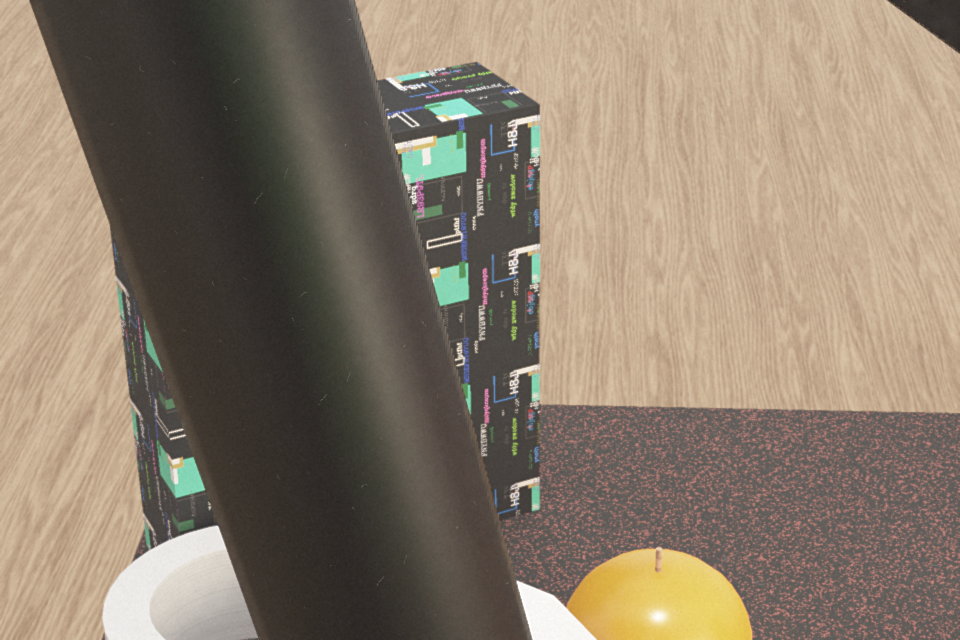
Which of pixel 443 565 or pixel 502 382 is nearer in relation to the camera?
pixel 443 565

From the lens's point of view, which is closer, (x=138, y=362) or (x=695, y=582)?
(x=695, y=582)

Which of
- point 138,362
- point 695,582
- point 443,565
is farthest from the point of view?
point 138,362

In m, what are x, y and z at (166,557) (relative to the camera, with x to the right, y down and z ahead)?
(-0.131, 0.099, 0.793)

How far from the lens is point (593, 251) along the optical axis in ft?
8.412

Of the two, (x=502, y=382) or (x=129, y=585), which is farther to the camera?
(x=502, y=382)

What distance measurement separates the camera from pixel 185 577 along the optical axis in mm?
792

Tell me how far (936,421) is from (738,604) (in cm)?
27.2

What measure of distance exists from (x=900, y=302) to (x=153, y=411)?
1.746 meters

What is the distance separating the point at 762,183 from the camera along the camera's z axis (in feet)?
9.044

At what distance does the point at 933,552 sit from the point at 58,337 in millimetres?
1669

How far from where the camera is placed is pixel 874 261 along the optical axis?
252.5 cm

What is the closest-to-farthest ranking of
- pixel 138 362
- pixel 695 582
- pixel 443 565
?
1. pixel 443 565
2. pixel 695 582
3. pixel 138 362

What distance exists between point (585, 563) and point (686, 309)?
1563 mm

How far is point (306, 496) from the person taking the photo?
46.9 cm

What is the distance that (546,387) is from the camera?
2.240 meters

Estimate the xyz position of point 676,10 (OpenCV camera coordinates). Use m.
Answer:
(0.357, -0.562, 3.448)

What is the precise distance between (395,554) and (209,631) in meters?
0.354

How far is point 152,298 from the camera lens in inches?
17.97

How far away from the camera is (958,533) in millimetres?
885

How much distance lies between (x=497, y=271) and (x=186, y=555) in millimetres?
182

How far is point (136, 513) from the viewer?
2015 millimetres

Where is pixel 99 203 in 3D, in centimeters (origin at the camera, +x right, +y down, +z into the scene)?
(-54.7, -16.7, 272.7)
